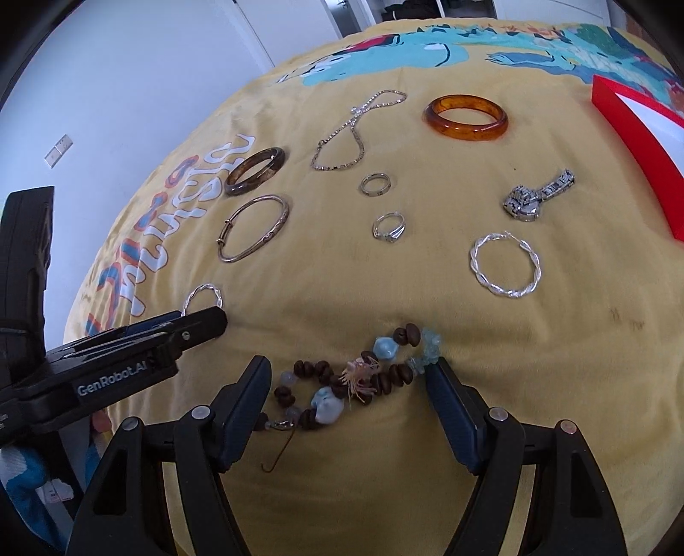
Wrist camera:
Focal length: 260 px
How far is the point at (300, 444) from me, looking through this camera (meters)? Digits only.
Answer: 0.101
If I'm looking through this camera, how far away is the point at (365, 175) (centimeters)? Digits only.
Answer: 17.8
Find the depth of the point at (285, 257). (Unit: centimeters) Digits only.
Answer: 16.1
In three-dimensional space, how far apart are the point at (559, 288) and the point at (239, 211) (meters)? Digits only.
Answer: 0.240
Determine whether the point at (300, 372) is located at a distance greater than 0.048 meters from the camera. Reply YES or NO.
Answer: YES
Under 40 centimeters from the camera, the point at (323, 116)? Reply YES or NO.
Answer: YES
